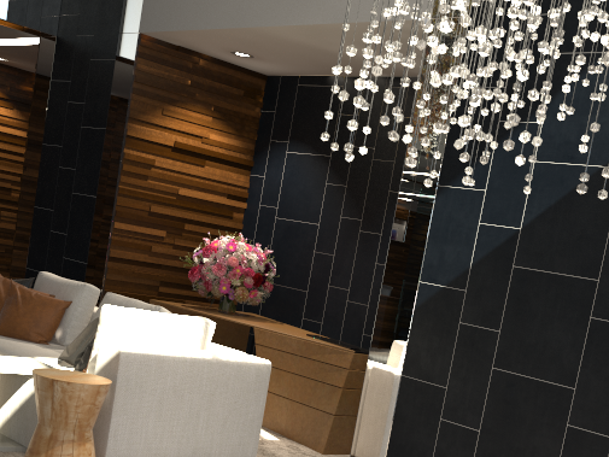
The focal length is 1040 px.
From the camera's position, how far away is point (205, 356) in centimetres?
587

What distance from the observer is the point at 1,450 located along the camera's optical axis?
5.59 meters

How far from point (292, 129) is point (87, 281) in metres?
2.17

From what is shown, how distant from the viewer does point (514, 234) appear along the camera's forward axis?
5.63 m

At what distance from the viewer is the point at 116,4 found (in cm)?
914

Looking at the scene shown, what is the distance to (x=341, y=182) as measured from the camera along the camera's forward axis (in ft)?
28.5

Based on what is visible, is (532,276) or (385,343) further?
(385,343)

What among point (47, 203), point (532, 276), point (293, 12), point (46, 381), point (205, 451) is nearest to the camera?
point (46, 381)

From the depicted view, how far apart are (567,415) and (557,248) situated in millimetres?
868

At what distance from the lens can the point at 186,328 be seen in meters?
6.02

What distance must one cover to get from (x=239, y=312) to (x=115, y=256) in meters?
1.12

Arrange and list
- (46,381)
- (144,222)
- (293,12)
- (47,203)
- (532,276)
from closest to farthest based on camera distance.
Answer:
1. (46,381)
2. (532,276)
3. (293,12)
4. (144,222)
5. (47,203)

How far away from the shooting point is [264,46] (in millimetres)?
8295

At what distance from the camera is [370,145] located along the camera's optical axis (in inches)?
335

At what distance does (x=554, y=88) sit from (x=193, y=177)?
430cm

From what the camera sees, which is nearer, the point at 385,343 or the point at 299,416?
the point at 385,343

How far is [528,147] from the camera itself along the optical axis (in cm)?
566

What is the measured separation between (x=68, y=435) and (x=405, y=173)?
2512 mm

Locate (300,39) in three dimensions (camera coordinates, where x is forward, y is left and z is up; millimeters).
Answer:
(7740, 13, 1297)

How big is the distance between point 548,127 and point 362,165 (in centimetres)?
306

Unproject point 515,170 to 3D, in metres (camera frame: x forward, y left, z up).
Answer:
(5.70, -1.14, 0.31)

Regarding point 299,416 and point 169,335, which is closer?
point 169,335

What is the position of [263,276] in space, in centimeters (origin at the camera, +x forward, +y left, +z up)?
(849, 33, -39)
